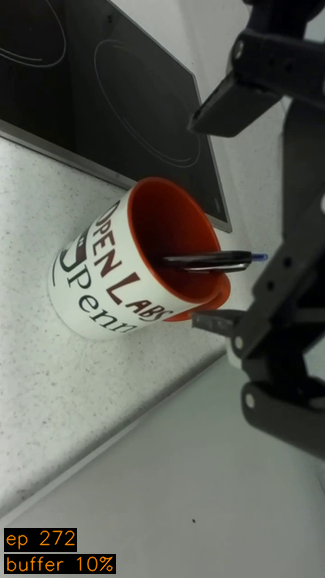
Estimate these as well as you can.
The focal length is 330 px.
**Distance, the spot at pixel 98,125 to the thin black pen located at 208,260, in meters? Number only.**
0.209

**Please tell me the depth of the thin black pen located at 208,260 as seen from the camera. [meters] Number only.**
0.216

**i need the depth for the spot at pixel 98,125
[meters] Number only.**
0.332

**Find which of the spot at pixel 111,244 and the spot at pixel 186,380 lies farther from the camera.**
spot at pixel 186,380

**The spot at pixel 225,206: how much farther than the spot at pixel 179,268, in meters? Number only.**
0.246

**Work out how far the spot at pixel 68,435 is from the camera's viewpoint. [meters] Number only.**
0.213

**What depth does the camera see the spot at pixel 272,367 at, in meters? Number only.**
0.111

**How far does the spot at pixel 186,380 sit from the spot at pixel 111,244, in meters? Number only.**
0.171

